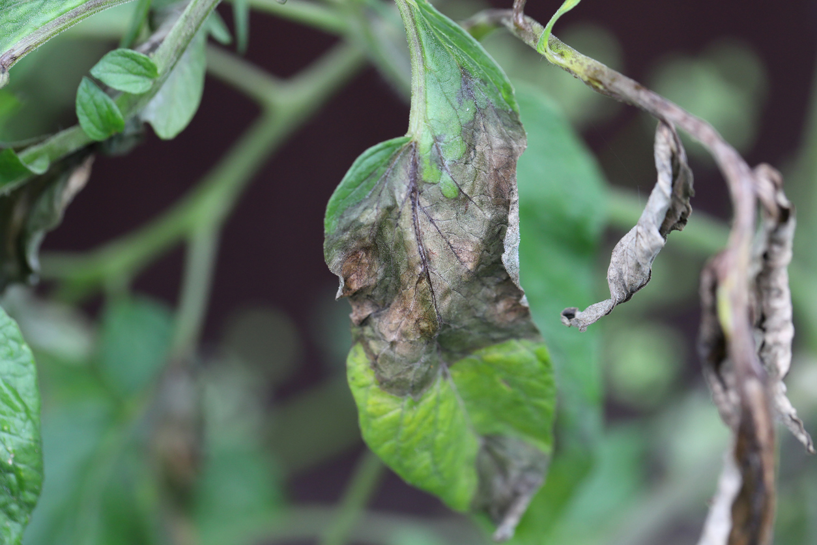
Input: Identify whichever of the green leaf located at <464, 422> and the wilting leaf located at <777, 296> lies farther from the camera.
Output: The green leaf
Input: Measure how far the wilting leaf located at <777, 296> and the point at <544, 287> are from each other. Roughly is fine.
Output: 8 centimeters
Input: Calculate the distance from the point at <480, 371> to the gray blighted leaf tissue located at <645, 231>. Roughly is fine.
Output: 5 centimeters
Input: Estimate the camera's range to the gray blighted leaf tissue located at <645, 231>. Roughly is fine.
Output: 17 centimeters
Input: Do you think the point at <480, 371> or the point at <544, 287> is closer to the camera?
Output: The point at <480, 371>
Input: Please report the distance between the lens and the point at <432, 256>. Roughly is fine.
Output: 19 centimeters
Input: Find the depth of the point at <445, 68>. Roughly is fine.
Output: 19 centimeters
